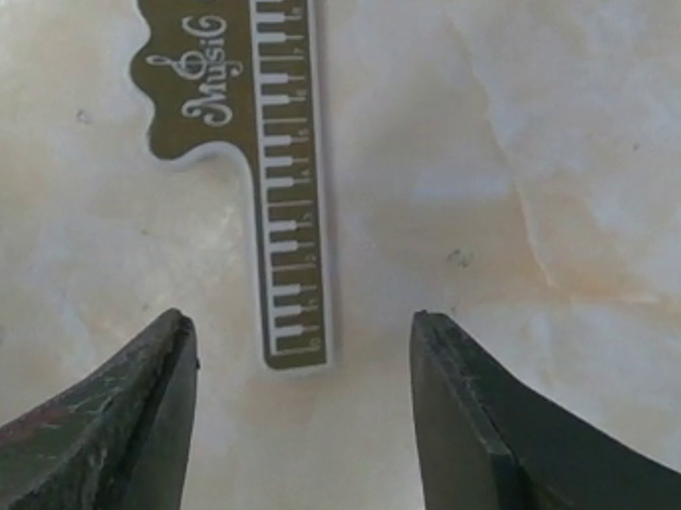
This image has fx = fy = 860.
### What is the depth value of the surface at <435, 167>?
21.3 centimeters

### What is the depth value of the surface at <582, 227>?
21.3 centimeters

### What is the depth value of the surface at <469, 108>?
21.1 centimeters

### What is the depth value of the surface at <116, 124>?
21.5 centimeters

